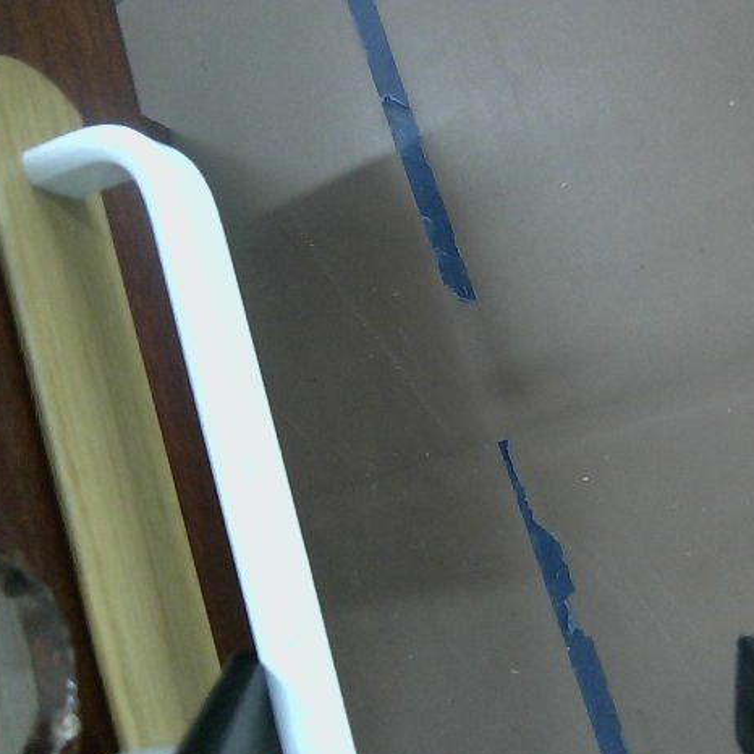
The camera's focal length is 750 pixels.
up or down in the picture so the gripper points at the white bar handle at (235, 453) Answer: Up
What's the lateral misalignment of the white bar handle at (235, 453) relative to the jaws in m? Answer: Left: 0.050 m
